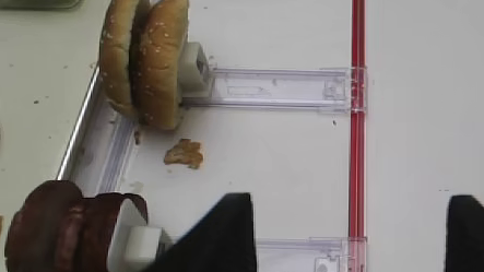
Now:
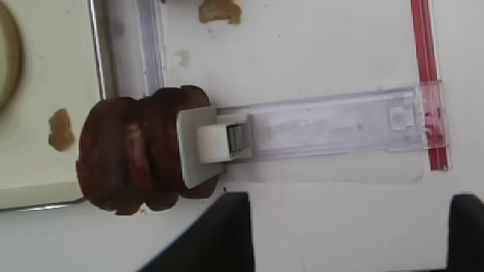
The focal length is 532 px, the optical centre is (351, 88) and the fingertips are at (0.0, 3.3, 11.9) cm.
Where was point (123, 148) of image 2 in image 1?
[60, 223]
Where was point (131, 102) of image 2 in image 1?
[80, 195]
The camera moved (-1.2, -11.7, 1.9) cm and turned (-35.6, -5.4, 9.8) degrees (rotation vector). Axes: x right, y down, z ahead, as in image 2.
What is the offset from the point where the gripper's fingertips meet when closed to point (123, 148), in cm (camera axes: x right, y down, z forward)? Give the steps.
Same point in image 1: (60, 223)
Lens distortion: small
With the camera's turn undone = (60, 223) rotated by (35.6, 5.4, -9.8) degrees = (117, -73)
Disparity in y = -73 − 148 = -221 px
Pixels from centre = -73 − 88 = -161 px
Depth = (focal length × move down − pixels from centre × move ahead) ÷ disparity = (532 × (-11.7) − (-161) × 1.9) ÷ (-221) = (-6224.4 − (-305.9)) ÷ (-221) = -5918.5 ÷ (-221) = 26.8 cm
Right of the camera = (x − centre x) × depth ÷ focal length = (123 − 351) × 26.8 ÷ 532 = -11.5 cm
Down from the camera = (y − centre y) × depth ÷ focal length = (148 − 88) × 26.8 ÷ 532 = 3.0 cm
Offset = (right, down, depth) − fingertips = (-11.5, 3.0, 26.8) − (0.0, 3.3, 11.9) = (-11.5, -0.3, 14.9) cm
If I closed now, would that point be between the fingertips? no
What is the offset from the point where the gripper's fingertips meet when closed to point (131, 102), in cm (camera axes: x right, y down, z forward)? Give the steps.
Same point in image 1: (80, 195)
Lens distortion: small
With the camera's turn undone = (80, 195) rotated by (35.6, 5.4, -9.8) degrees = (123, -104)
Disparity in y = -104 − 102 = -206 px
Pixels from centre = -104 − 88 = -192 px
Depth = (focal length × move down − pixels from centre × move ahead) ÷ disparity = (532 × (-11.7) − (-192) × 1.9) ÷ (-206) = (-6224.4 − (-364.8)) ÷ (-206) = -5859.6 ÷ (-206) = 28.4 cm
Right of the camera = (x − centre x) × depth ÷ focal length = (131 − 351) × 28.4 ÷ 532 = -11.7 cm
Down from the camera = (y − centre y) × depth ÷ focal length = (102 − 88) × 28.4 ÷ 532 = 0.7 cm
Offset = (right, down, depth) − fingertips = (-11.7, 0.7, 28.4) − (0.0, 3.3, 11.9) = (-11.7, -2.6, 16.5) cm
If I closed now, would that point be between the fingertips? no
